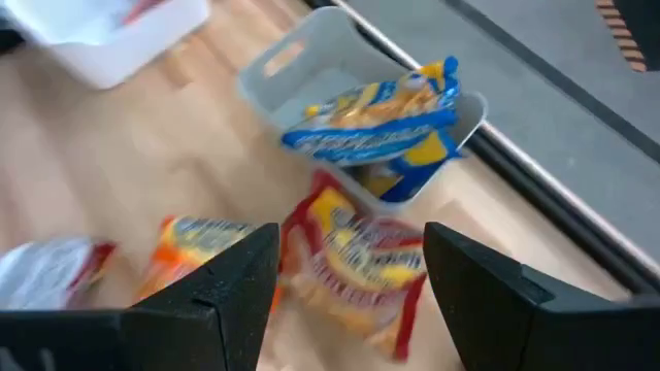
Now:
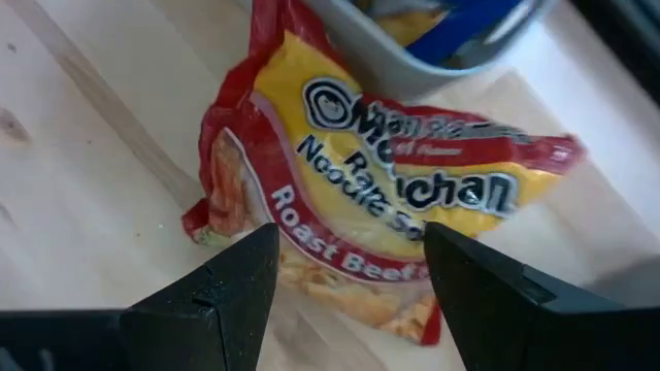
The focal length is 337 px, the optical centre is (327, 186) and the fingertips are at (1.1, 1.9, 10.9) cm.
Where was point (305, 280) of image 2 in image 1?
[325, 306]
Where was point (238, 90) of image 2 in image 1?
[302, 210]
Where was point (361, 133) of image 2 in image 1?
[354, 231]
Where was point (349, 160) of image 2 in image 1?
[348, 242]
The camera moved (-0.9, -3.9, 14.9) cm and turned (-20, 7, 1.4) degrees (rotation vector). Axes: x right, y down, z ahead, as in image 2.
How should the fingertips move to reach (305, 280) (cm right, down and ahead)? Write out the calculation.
Match in image 1: (325, 306)
Lens distortion: small
Without the rotation = (325, 306) rotated by (20, -7, -1.4) degrees = (286, 184)
Parallax in y = 184 - 280 = -96 px
Pixels from centre = 184 - 186 = -2 px
Depth = (focal length × move down - pixels from centre × move ahead) / parallax = (337 × (-3.9) - (-2) × 14.9) / (-96) = (-1314.3 - (-29.8)) / (-96) = -1284.5 / (-96) = 13.4 cm
Right of the camera = (x - centre x) × depth / focal length = (305 - 327) × 13.4 / 337 = -0.9 cm
Down from the camera = (y - centre y) × depth / focal length = (280 - 186) × 13.4 / 337 = 3.7 cm
From the fingertips = (right, down, depth) - fingertips = (-0.9, 3.7, 13.4) - (1.1, 1.9, 10.9) = (-2.0, 1.8, 2.5) cm
If I closed now, would that point be between the fingertips? no
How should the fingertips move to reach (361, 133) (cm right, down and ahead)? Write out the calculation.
Match in image 1: (354, 231)
Lens distortion: too large to triangulate
Estimated depth ≈ 10.6 cm
Right of the camera = (x - centre x) × depth / focal length = (361 - 327) × 10.6 / 337 = 1.1 cm
Down from the camera = (y - centre y) × depth / focal length = (133 - 186) × 10.6 / 337 = -1.7 cm
From the fingertips = (right, down, depth) - fingertips = (1.1, -1.7, 10.6) - (1.1, 1.9, 10.9) = (0.0, -3.6, -0.3) cm
If I closed now, would that point be between the fingertips? no
